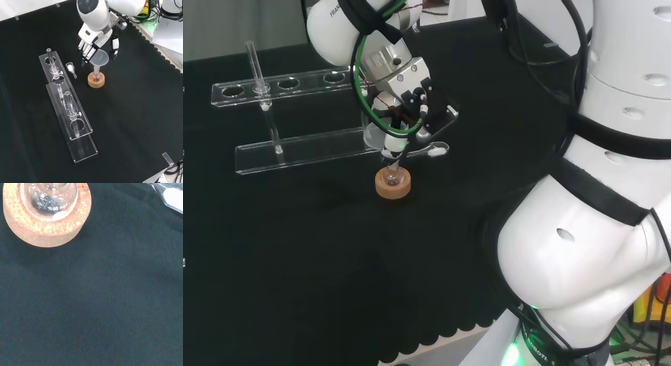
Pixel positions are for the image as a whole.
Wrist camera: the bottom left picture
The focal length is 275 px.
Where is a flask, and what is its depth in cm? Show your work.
Location: (49, 192)
Opposite edges: (21, 189), (77, 189)
Apparent span = 77 - 21 = 56 px
True span ≈ 4.8 cm
Distance from the camera = focal length · true span / apparent span = 275 · 4.8 / 56 = 23.6 cm
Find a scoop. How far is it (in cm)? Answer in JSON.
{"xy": [174, 194], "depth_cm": 30.2}
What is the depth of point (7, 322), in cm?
23.3
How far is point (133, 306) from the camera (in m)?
0.26
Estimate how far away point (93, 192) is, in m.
0.29
